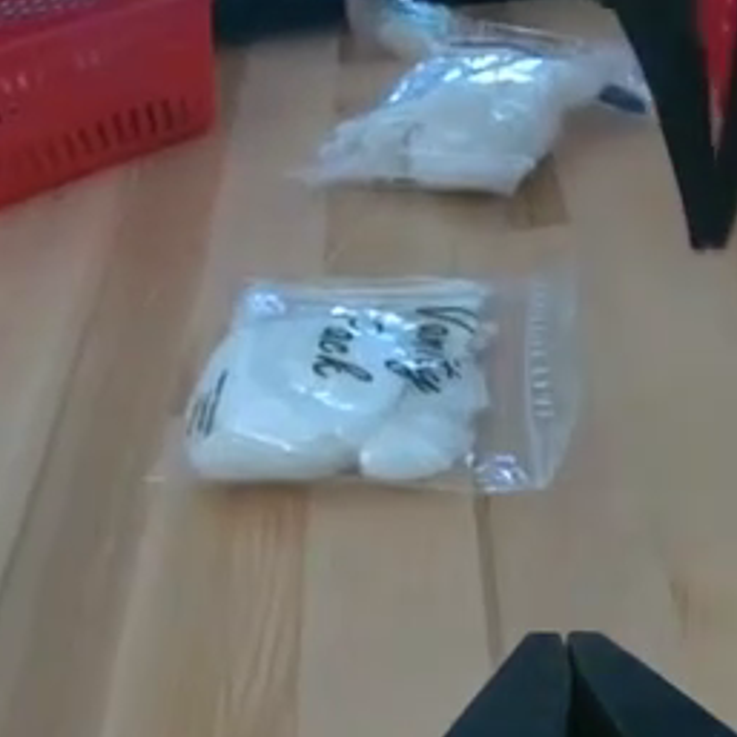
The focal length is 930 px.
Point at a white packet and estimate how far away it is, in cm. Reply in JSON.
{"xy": [391, 382], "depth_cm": 25.0}
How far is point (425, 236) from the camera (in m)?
0.33
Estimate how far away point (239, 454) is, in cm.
23.9
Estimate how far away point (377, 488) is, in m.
0.25
